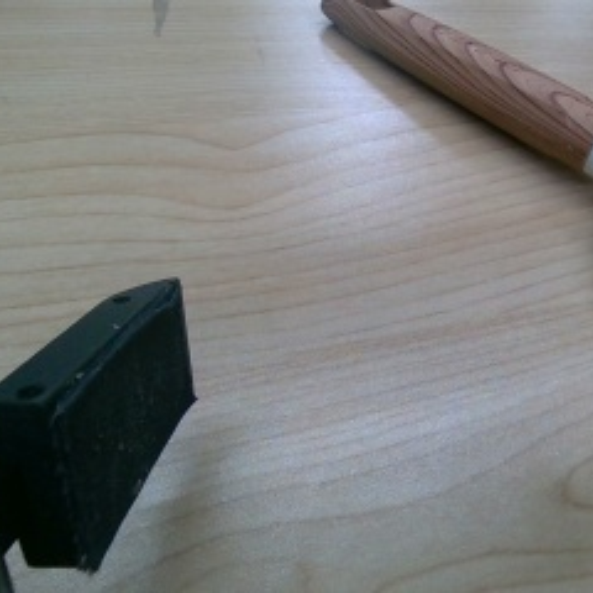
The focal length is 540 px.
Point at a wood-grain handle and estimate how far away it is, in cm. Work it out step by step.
Position in the image: (512, 95)
Edge pixels: (459, 101), (486, 49)
Span in the image = sqrt((486 - 459)^2 + (101 - 49)^2) = 59 px
Actual span: about 1.8 cm
Distance = focal length * actual span / span in the image = 540 * 1.8 / 59 = 16.5 cm
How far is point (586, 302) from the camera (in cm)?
13.9
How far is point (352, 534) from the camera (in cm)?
10.2
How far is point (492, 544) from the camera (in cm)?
10.3
